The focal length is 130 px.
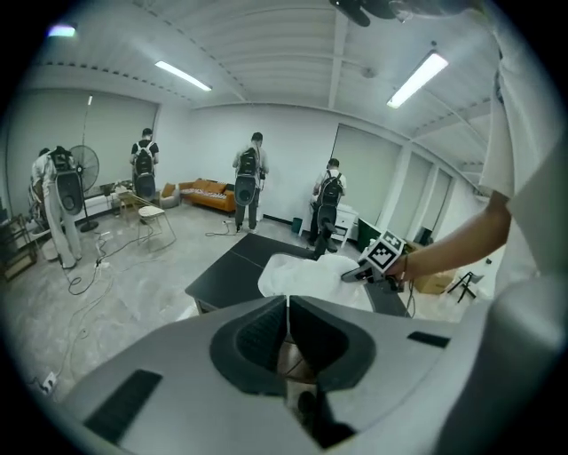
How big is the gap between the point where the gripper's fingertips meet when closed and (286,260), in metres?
0.546

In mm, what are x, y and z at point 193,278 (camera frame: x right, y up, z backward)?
(-951, -526, -1194)

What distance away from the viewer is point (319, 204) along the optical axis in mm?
2250

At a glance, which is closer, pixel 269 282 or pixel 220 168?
pixel 269 282

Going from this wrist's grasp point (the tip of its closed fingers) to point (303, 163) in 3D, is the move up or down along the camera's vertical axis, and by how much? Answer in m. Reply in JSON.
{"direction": "up", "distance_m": 1.500}

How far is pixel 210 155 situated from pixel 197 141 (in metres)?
0.695

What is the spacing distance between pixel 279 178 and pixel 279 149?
65.3cm

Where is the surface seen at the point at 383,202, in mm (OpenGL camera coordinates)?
(2359, 623, -2755)

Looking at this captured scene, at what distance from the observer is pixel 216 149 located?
3.024 m

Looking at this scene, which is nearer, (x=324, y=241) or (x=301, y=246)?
(x=324, y=241)

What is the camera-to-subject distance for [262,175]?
2088 millimetres

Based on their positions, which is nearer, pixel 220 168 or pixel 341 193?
pixel 341 193

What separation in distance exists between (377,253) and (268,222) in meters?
2.896

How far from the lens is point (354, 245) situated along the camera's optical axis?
9.719 feet

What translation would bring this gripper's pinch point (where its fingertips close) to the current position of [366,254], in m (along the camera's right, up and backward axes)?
(0.199, -0.014, -0.196)

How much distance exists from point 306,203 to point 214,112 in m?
3.515

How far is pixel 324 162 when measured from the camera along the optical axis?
2.704 m

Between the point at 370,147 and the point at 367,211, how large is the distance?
1.463 m

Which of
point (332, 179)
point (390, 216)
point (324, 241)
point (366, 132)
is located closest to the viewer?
point (324, 241)

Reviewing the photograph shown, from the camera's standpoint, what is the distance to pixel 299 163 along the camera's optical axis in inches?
110.65

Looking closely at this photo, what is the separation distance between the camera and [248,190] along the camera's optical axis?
194.8 centimetres

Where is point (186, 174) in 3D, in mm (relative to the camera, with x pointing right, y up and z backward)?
(-3010, 1645, -3411)

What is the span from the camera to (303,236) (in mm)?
2776

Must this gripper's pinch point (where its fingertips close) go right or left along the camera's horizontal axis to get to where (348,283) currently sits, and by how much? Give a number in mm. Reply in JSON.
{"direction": "right", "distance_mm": 192}

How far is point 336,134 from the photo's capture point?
2478 millimetres

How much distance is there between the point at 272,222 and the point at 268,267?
8.696 ft

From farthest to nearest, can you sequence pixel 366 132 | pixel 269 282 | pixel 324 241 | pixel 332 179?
pixel 366 132, pixel 332 179, pixel 324 241, pixel 269 282
